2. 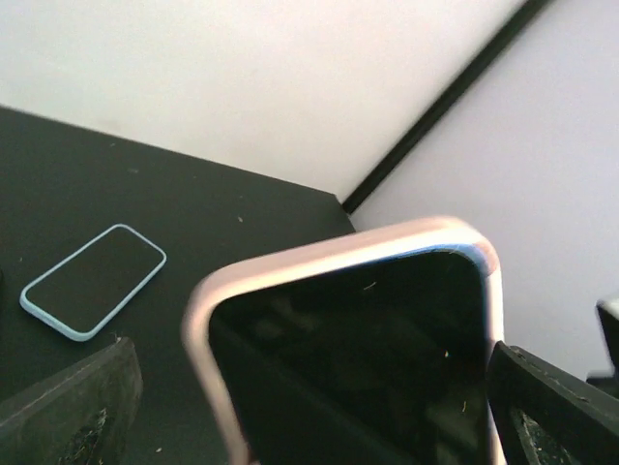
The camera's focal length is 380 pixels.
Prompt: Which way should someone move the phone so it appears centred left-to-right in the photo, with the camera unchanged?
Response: Right

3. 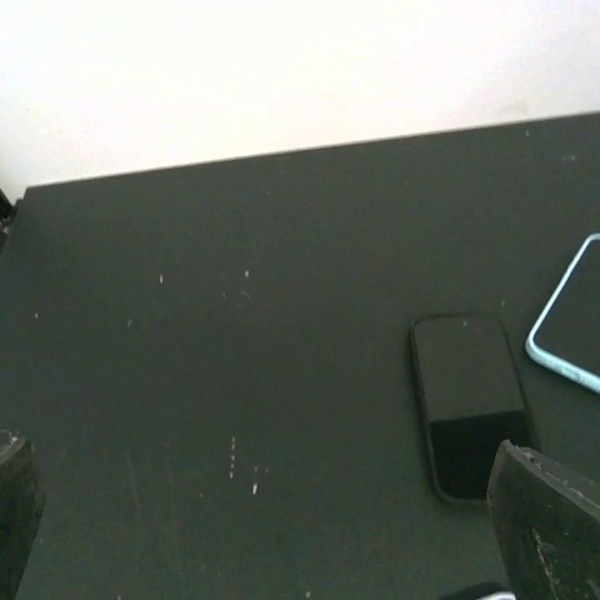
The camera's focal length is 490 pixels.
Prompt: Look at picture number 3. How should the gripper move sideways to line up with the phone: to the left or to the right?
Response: Right

